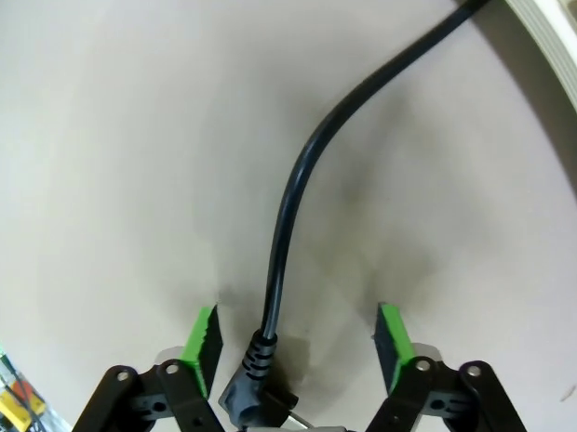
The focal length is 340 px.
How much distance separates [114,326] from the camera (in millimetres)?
176

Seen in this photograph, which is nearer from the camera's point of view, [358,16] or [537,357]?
[358,16]

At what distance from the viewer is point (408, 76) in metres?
0.126

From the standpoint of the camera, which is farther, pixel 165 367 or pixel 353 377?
pixel 353 377

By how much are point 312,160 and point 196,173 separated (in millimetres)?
53

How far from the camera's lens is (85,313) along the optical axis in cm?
17.8

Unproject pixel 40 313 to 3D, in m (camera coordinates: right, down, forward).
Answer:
(-0.175, 0.068, 0.186)

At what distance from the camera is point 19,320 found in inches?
7.58

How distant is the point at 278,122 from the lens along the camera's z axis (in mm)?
138

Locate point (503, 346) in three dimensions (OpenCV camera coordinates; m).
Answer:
(0.118, 0.071, 0.149)

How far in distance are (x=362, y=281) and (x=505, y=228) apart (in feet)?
0.240

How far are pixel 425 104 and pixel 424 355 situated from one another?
0.098 meters

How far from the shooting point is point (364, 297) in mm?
152

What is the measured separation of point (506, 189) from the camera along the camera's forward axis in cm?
13.1

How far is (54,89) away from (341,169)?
0.161m

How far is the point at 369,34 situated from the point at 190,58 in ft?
0.257

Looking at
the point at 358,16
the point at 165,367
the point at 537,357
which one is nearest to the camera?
the point at 165,367

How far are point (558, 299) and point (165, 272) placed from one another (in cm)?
21.3

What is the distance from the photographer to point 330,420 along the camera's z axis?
0.569 ft

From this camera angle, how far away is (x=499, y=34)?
11.4 centimetres

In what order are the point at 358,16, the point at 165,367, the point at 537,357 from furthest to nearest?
1. the point at 537,357
2. the point at 358,16
3. the point at 165,367

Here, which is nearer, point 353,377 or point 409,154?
point 409,154

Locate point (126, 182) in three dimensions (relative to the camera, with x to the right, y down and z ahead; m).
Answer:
(-0.080, -0.017, 0.154)
